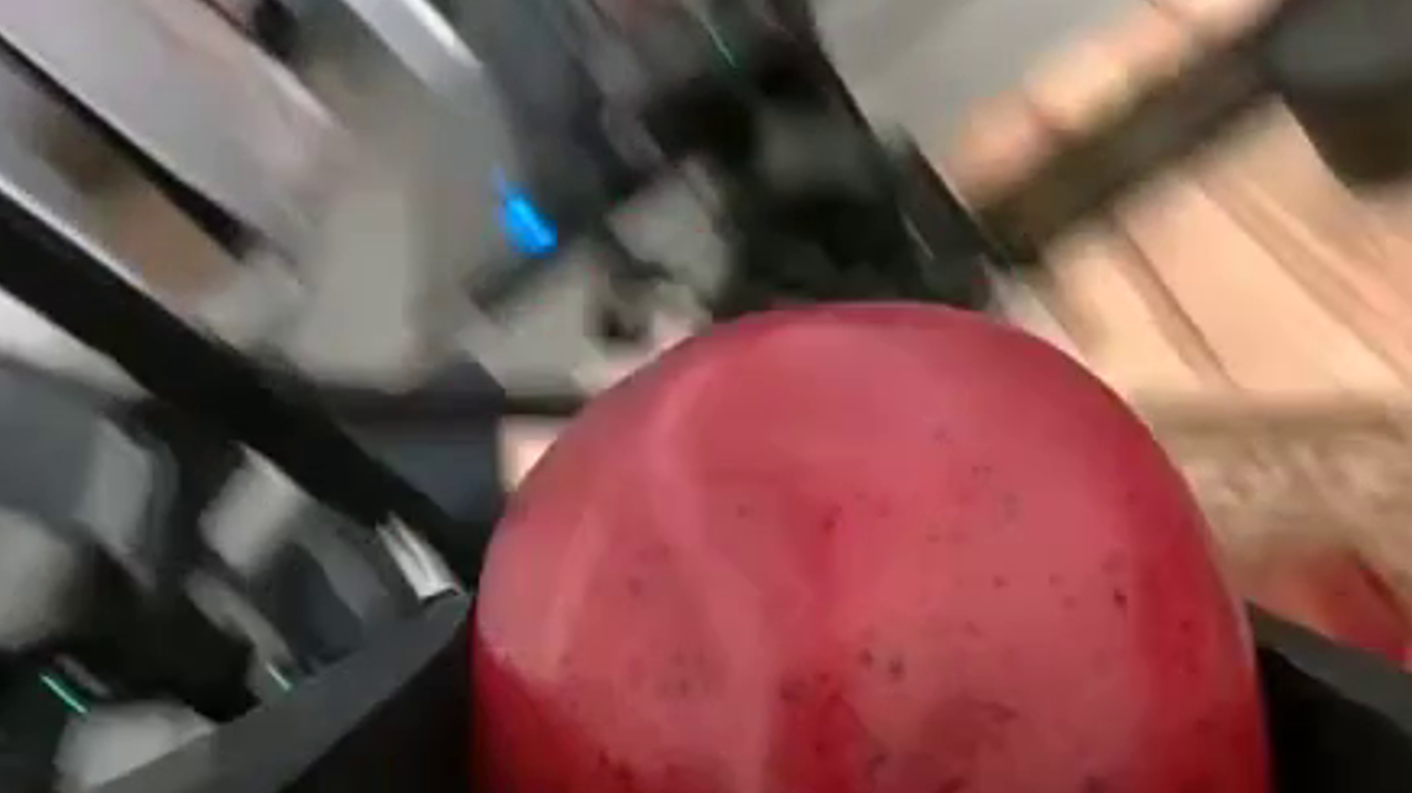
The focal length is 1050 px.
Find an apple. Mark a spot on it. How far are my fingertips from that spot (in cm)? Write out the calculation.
Where the fingertips would meet: at (858, 637), depth ≈ 10.9 cm
Apple: at (869, 671), depth ≈ 7.4 cm
Forward = object depth - fingertip depth = 7.4 - 10.9 = -3.5 cm
Right of the fingertips ≈ -0.3 cm
Down from the fingertips ≈ -0.3 cm
Total distance = √(forward² + right² + down²) = √((-3.5)² + (-0.3)² + (-0.3)²) = 3.5 cm
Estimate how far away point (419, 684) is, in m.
0.09
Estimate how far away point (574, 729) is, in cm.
8.0
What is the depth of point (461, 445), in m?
0.69
